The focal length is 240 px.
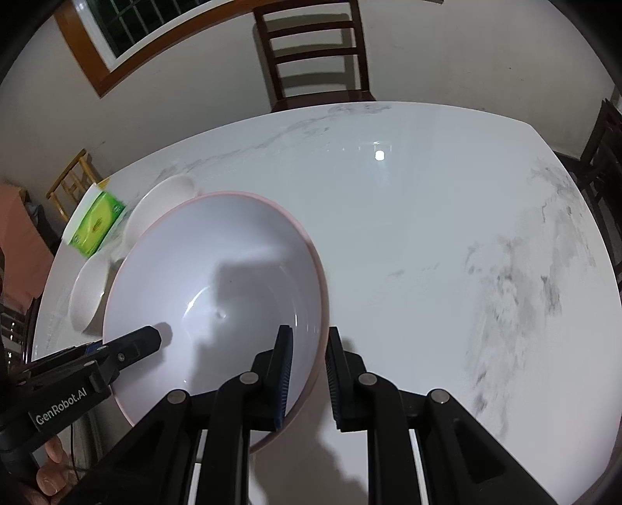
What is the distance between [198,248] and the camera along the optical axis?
164 mm

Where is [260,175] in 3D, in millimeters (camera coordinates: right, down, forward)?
(-63, -127, 303)

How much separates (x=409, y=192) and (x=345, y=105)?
242mm

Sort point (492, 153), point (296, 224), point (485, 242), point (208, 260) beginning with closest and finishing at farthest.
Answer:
point (296, 224), point (208, 260), point (485, 242), point (492, 153)

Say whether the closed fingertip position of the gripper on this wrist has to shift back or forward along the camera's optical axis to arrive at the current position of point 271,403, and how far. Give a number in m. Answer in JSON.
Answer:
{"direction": "back", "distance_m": 0.060}

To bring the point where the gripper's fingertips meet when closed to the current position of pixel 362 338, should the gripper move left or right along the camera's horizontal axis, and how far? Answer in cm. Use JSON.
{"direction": "right", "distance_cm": 4.5}

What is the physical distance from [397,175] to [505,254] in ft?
0.512

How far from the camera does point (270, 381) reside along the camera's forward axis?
0.076 m

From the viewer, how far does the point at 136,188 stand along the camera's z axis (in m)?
0.392

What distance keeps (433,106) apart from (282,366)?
0.480m

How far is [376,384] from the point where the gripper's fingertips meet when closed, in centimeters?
6.2

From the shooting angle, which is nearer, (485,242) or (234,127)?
(485,242)

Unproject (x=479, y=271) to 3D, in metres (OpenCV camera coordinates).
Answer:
(0.166, 0.003, 0.186)

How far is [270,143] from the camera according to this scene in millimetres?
336

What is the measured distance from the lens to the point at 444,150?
0.864 feet

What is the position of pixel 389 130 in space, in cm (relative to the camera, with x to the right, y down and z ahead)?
(12.4, -20.9, 30.1)

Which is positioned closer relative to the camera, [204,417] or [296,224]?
[204,417]

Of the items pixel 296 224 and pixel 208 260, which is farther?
pixel 208 260

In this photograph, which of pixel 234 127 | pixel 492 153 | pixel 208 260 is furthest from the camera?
pixel 234 127

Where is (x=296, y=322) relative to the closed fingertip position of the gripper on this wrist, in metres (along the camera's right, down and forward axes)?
(-0.008, -0.001, 0.024)

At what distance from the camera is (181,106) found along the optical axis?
30.78 inches

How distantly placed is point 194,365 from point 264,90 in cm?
102.9

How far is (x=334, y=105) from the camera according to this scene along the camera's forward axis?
1.193 feet

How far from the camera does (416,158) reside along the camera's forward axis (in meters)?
0.264

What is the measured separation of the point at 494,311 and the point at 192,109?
3.969 ft

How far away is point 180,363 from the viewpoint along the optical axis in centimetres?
15.5

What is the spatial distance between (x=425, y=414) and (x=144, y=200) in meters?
0.340
